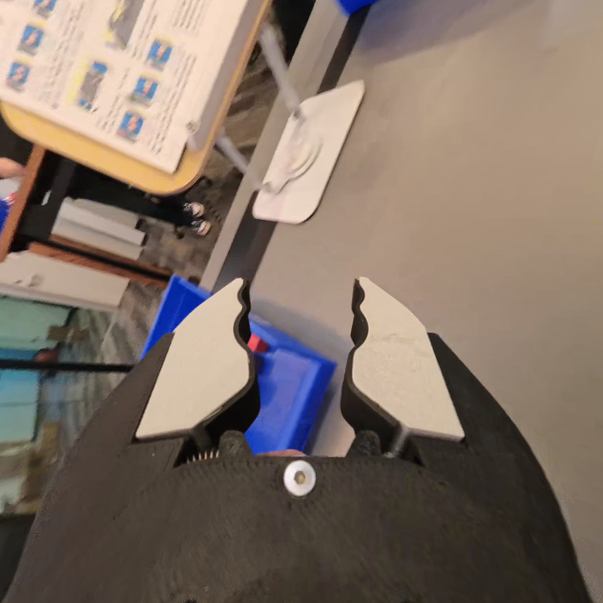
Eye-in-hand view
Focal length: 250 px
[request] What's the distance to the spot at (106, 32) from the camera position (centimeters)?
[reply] about 27.9 centimeters
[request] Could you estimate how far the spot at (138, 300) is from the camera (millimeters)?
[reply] about 3117 millimeters
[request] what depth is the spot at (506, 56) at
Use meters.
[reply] about 0.250 meters
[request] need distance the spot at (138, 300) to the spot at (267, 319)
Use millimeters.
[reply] about 3357 millimeters
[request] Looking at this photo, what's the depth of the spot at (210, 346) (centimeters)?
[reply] about 8.4 centimeters
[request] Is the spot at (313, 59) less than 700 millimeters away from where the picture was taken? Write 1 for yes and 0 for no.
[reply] 1
